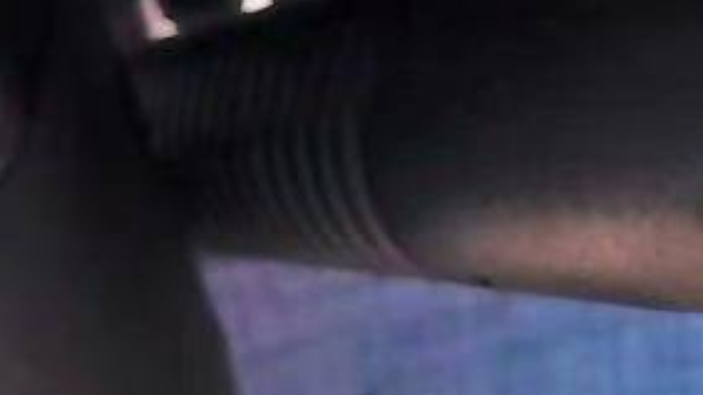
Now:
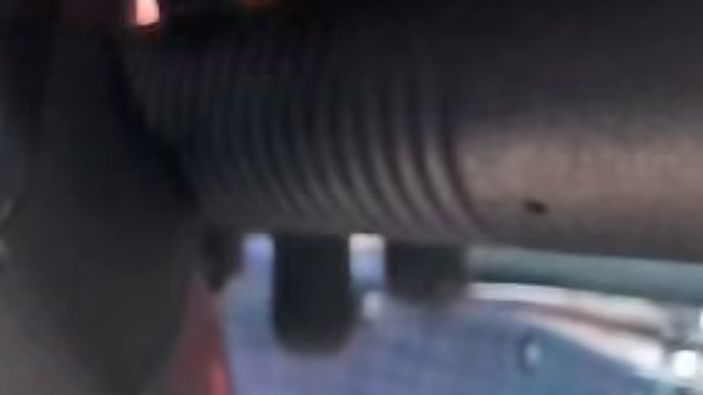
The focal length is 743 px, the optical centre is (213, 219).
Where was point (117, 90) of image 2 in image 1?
on the gripper
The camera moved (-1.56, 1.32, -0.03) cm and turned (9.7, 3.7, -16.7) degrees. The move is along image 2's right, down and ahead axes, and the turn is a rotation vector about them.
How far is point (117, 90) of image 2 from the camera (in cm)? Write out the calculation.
In image 1: it moves with the camera, so can't triangulate
Depth by eye ≈ 6.6 cm
